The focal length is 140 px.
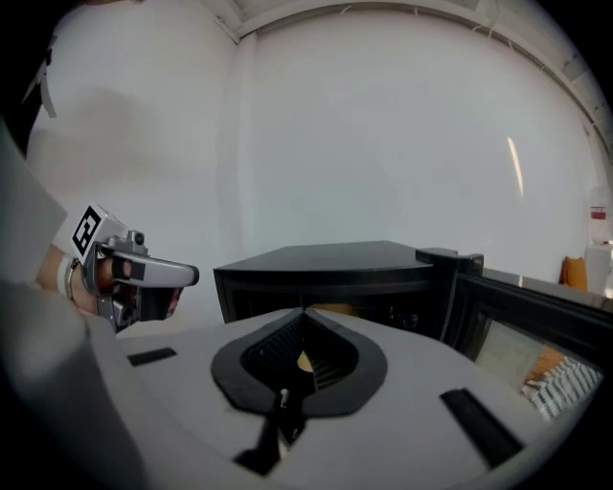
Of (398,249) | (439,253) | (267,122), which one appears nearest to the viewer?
(439,253)

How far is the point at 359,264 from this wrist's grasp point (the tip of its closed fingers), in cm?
11.8

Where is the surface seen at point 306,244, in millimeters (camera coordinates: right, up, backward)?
(-3, -13, -556)

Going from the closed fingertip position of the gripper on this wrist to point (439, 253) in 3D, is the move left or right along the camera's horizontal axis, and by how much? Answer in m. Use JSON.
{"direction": "right", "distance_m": 0.181}

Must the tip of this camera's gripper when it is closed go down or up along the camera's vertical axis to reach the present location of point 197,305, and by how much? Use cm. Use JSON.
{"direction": "down", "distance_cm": 19.9}

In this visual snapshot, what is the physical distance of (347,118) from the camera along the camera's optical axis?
1.493ft

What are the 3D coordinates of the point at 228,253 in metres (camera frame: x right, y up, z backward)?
(-0.347, -0.053, -0.594)

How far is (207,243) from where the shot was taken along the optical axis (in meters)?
0.539

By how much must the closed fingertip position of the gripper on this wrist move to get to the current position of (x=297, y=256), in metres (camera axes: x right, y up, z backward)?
(-0.013, 0.021, -0.207)

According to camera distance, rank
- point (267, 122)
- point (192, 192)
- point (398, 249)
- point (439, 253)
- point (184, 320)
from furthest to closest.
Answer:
point (267, 122) → point (192, 192) → point (184, 320) → point (398, 249) → point (439, 253)

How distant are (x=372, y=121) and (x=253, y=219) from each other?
0.632 metres

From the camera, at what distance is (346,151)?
47.6cm

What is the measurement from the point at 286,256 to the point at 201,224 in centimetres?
44.3

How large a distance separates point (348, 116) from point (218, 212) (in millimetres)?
683

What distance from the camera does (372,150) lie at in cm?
45.0

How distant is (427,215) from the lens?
16.57 inches

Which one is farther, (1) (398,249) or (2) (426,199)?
(2) (426,199)

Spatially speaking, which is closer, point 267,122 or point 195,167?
point 195,167

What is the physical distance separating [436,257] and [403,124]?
56.8 cm

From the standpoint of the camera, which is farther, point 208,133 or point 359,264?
point 208,133

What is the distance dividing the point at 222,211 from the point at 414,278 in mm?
690

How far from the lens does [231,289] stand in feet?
0.719

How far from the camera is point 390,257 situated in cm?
20.9

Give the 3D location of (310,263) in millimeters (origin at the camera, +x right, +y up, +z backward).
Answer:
(7, -36, -227)

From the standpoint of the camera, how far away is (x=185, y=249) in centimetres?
44.1

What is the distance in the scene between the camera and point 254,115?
1.833ft

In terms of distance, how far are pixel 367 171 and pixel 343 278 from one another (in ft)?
1.474
